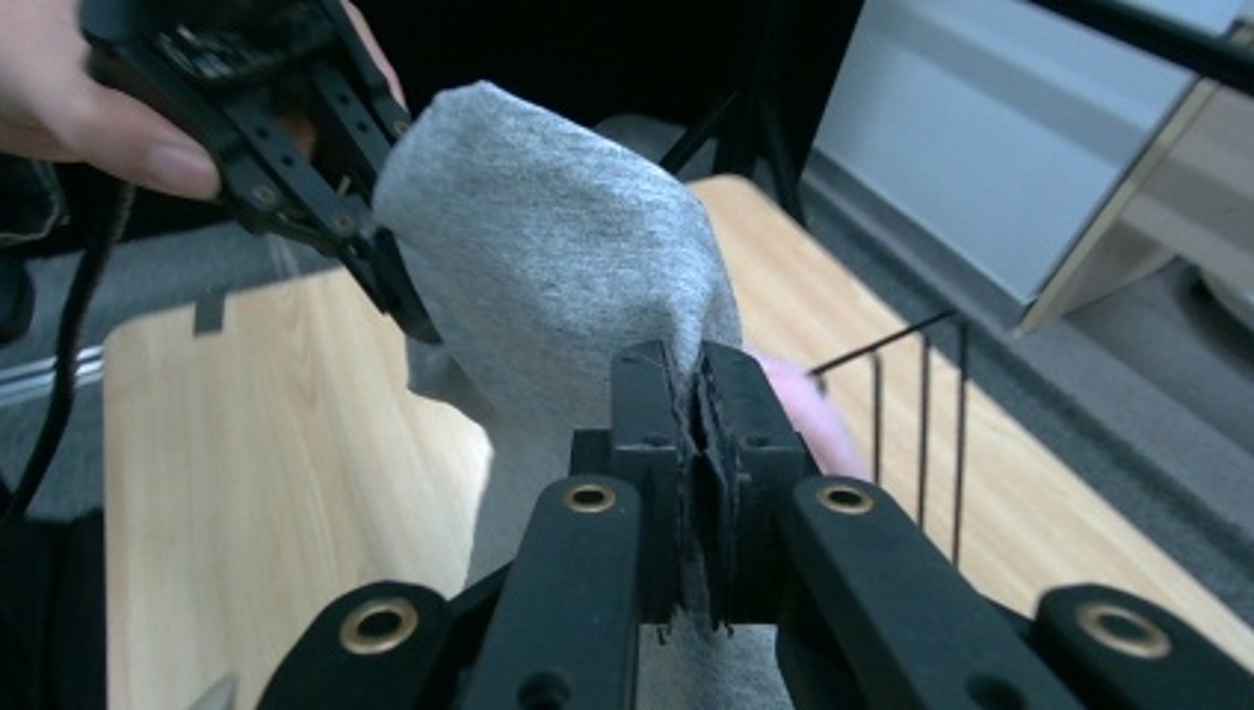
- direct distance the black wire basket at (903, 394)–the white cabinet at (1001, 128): 112.2 cm
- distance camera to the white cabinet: 133.3 cm
